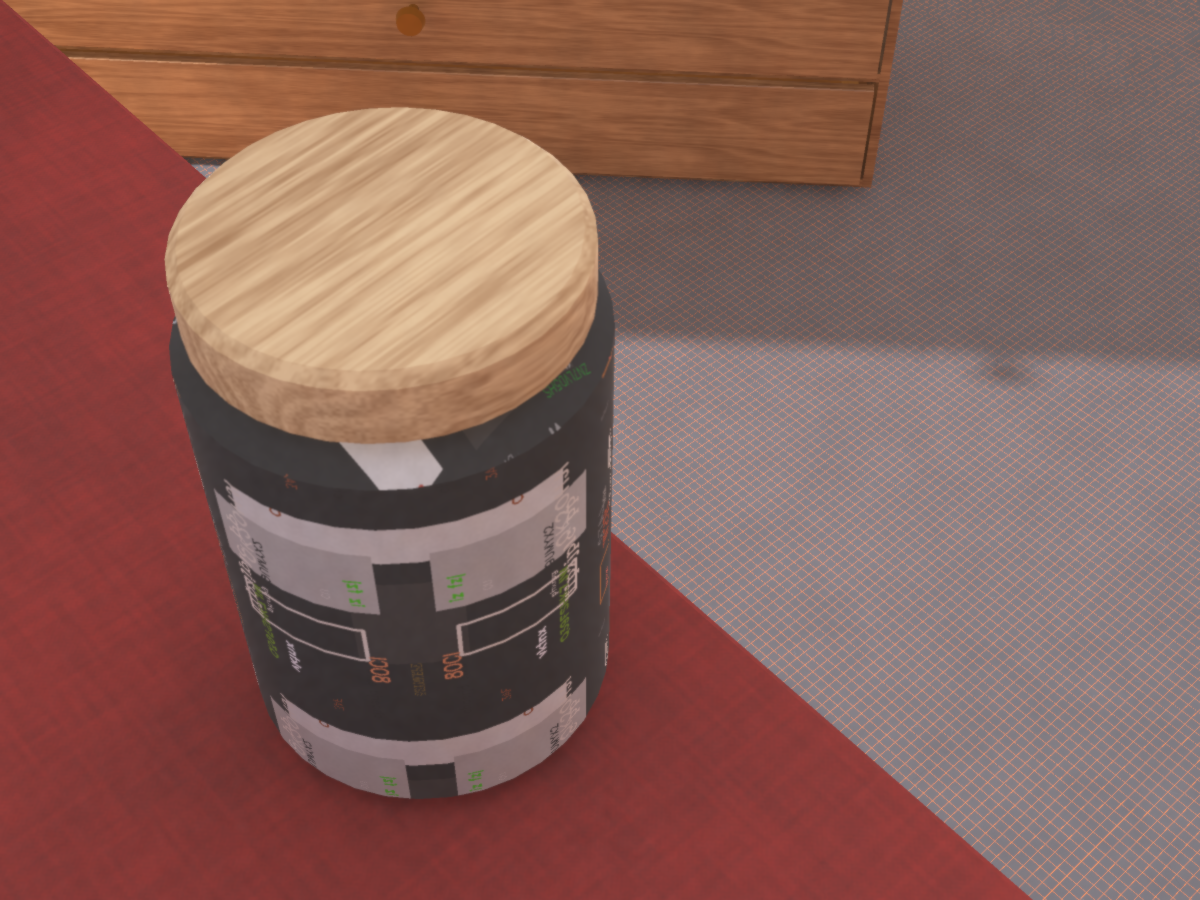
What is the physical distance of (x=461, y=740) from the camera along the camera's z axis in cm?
28.2

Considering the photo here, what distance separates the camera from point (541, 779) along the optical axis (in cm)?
30.5

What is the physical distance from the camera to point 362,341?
22.1 cm

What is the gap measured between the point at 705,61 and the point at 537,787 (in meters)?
1.253

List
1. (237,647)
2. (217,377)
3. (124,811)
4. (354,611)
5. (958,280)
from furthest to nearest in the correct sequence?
(958,280), (237,647), (124,811), (354,611), (217,377)

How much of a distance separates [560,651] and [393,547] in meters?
0.053

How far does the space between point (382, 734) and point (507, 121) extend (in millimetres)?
1316

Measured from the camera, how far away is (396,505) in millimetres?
231

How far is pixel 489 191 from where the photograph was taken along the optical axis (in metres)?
0.244

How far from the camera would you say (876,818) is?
0.300m

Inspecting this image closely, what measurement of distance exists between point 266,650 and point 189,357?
0.065 m

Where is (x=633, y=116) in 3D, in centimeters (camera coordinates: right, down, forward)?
(3.3, -32.8, 152.5)

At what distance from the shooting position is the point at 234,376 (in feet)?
0.734

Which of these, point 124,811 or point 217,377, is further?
point 124,811

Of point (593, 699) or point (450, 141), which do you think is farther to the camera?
point (593, 699)

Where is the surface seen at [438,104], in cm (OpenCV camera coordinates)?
(-15.9, -34.1, 152.8)

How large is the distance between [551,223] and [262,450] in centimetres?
5.6

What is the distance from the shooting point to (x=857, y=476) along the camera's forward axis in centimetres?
132.1

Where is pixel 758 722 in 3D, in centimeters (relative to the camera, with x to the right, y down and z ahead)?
(3.2, 5.5, 31.4)

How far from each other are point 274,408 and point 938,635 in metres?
1.046

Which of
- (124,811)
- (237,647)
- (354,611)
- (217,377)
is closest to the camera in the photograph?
(217,377)

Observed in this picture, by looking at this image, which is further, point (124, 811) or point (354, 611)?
point (124, 811)

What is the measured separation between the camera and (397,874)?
29.1cm
